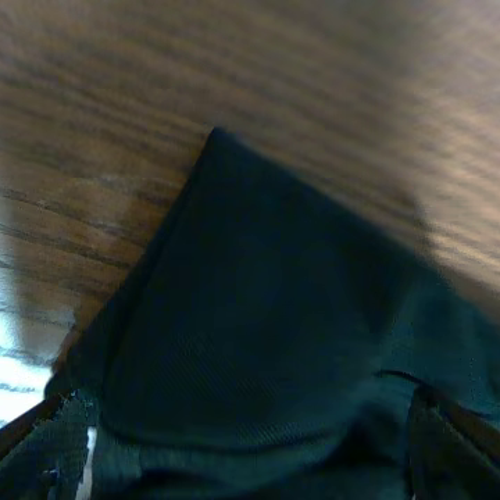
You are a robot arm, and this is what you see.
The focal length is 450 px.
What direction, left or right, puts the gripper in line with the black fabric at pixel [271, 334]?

The black fabric at pixel [271, 334] lies to the gripper's right.

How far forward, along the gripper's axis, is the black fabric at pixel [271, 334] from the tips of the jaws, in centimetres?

Ignoring sideways offset, the black fabric at pixel [271, 334] is ahead of the fingertips along the approach axis by 3.8 centimeters.

